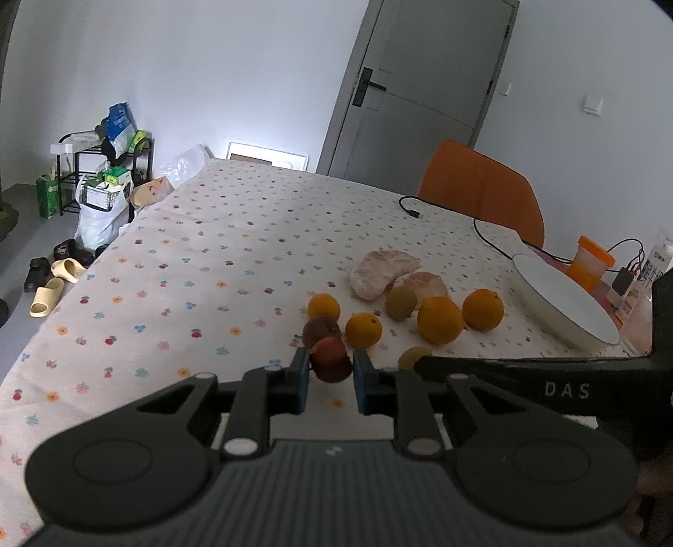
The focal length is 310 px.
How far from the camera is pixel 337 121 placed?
157.0 centimetres

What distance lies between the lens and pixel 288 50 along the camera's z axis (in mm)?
1333

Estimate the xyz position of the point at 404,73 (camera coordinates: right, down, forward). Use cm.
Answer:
(38.9, -115.4, 144.1)

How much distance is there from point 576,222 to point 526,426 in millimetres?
1309

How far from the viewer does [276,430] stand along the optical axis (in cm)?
14.7

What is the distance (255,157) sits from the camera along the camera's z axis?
162.7 centimetres

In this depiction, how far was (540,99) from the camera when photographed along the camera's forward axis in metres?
1.12

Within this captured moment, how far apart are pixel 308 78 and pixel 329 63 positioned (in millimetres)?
140

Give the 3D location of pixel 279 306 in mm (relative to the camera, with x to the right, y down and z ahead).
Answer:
(-41, 19, 230)

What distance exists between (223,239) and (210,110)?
1.60m

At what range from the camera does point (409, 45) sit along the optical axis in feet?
4.42

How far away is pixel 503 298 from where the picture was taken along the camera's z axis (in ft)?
1.16

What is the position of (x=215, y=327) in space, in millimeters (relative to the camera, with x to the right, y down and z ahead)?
(-78, 30, 193)

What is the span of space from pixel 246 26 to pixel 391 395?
1.87m

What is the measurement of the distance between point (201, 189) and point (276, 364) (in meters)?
0.29

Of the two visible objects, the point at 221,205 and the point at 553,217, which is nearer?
the point at 221,205

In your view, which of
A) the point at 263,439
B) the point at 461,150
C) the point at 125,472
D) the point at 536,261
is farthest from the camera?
the point at 461,150

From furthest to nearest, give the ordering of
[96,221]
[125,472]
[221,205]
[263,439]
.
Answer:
[96,221] > [221,205] > [263,439] > [125,472]

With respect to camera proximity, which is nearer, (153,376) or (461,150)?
(153,376)

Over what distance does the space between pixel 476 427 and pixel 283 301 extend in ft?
0.62

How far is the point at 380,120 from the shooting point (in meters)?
1.59

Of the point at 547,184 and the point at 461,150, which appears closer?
the point at 461,150

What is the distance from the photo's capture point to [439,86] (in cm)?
149.2
